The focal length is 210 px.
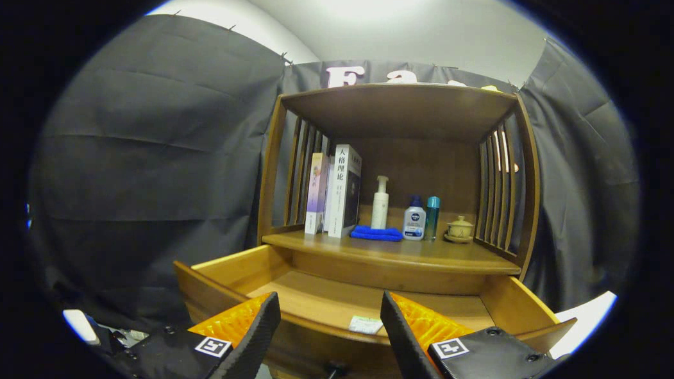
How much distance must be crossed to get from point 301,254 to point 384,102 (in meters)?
0.47

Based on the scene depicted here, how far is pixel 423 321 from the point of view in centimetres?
8.6

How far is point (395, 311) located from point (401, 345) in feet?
0.09

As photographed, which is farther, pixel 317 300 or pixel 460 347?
pixel 317 300

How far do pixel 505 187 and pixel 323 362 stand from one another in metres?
0.53

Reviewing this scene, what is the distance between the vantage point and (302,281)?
428mm

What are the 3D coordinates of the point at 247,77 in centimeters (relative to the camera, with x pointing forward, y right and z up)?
(111.4, -57.8, 87.4)

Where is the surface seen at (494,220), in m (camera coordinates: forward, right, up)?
(0.424, 0.403, -0.076)

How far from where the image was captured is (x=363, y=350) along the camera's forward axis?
129mm

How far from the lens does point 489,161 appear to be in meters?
0.50

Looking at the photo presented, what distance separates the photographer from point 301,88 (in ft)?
4.94

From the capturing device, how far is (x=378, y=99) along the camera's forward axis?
45.9 cm

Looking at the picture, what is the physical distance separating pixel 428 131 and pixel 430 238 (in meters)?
0.37

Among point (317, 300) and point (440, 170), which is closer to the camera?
point (317, 300)

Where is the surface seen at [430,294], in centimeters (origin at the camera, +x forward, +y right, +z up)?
(36.7, 20.4, -25.2)

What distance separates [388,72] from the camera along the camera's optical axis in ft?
4.86

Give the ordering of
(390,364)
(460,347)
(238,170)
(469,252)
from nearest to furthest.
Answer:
(460,347) < (390,364) < (469,252) < (238,170)

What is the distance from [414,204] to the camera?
552 mm

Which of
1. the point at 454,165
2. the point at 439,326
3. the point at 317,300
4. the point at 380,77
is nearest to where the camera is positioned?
the point at 439,326

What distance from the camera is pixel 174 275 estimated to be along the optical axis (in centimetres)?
61.4

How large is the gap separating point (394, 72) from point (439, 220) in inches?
59.74

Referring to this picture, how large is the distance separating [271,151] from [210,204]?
23.49 inches

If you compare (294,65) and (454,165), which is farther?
(294,65)
